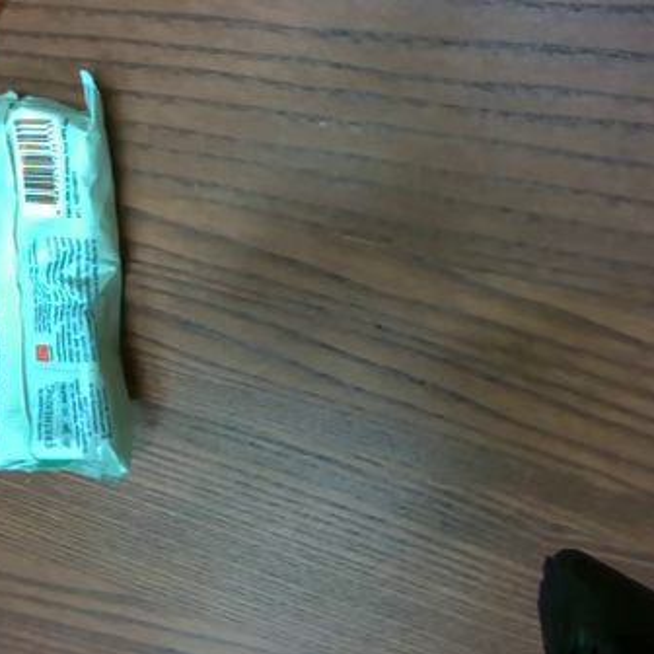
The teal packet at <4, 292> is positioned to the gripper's left.
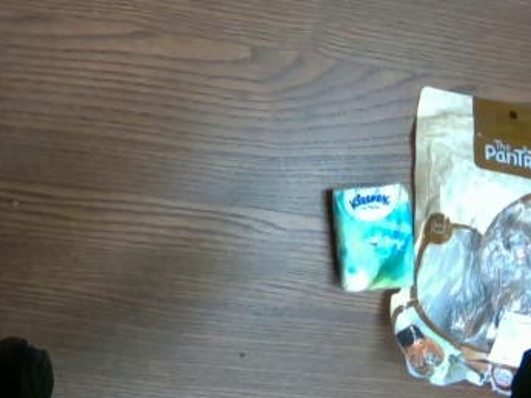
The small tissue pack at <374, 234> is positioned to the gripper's right.
